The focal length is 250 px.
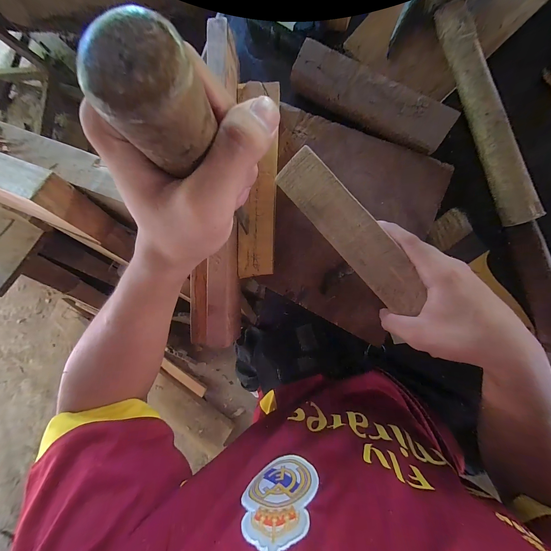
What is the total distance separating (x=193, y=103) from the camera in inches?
3.02

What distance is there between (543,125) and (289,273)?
36.1 cm

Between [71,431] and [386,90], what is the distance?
17.59 inches

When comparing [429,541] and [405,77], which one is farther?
[405,77]

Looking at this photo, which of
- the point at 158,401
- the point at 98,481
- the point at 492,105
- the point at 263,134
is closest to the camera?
the point at 263,134

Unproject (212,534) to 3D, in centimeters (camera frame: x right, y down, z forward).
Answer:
(-4.1, 16.8, 15.9)

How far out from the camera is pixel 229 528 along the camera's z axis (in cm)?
16.1

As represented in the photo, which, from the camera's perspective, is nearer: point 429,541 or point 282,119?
point 429,541

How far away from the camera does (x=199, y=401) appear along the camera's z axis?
1019 mm

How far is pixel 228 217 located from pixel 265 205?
0.19 meters

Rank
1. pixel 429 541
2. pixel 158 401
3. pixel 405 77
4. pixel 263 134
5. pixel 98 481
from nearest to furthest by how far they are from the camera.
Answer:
pixel 263 134 → pixel 429 541 → pixel 98 481 → pixel 405 77 → pixel 158 401

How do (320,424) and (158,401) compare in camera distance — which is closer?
(320,424)

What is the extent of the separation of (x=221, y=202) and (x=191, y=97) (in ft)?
0.12

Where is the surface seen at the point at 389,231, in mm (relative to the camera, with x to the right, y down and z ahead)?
(113, -43, 245)

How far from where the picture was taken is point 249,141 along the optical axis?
9.7 centimetres

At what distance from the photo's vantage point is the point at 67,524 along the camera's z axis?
0.535ft

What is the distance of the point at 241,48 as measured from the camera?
346mm

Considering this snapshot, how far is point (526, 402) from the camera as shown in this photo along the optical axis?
202mm

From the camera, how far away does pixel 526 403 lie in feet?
0.66

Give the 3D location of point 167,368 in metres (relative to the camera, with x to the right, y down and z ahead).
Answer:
(-0.448, 0.387, 1.016)

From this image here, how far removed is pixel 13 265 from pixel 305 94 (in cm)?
46.9

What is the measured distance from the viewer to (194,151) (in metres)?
0.09

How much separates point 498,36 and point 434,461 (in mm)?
479
